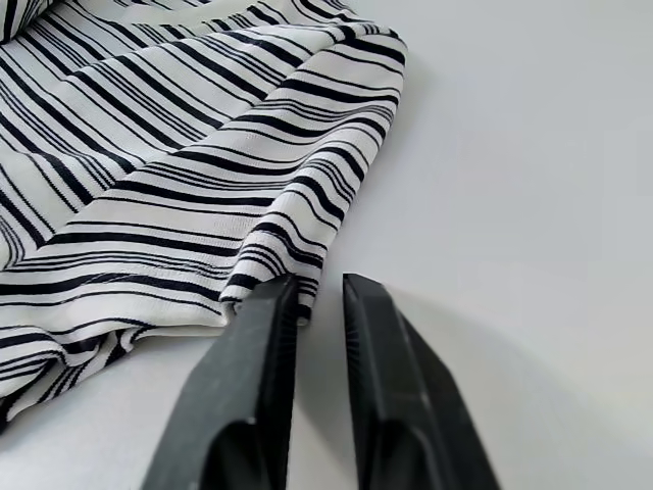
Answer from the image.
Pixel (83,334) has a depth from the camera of 95 millimetres.
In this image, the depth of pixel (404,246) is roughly 106 millimetres.
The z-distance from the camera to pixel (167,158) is 112 millimetres.
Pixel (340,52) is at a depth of 119 millimetres.
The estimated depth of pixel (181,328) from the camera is 98 millimetres.
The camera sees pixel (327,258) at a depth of 107 millimetres.
